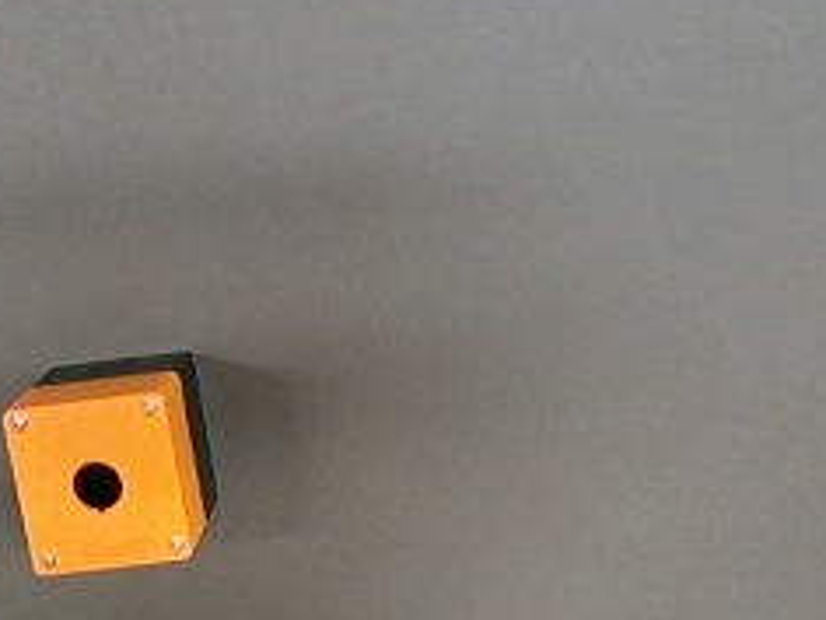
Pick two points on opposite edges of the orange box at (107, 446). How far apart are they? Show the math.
True size ≈ 9.0 cm
Edges: (93, 365), (129, 565)
Apparent size = √((129 − 93)² + (565 − 365)²) = 203 px
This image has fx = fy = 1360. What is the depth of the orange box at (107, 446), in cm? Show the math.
Distance from the camera = focal length × true size / apparent size = 1360 × 9.0 / 203 = 60.3 cm
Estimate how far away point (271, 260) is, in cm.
63.1
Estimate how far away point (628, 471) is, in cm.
64.4
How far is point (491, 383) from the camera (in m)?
0.638
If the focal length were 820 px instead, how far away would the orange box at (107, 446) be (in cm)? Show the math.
Distance from the camera = focal length × true size / apparent size = 820 × 9.0 / 203 = 36.4 cm
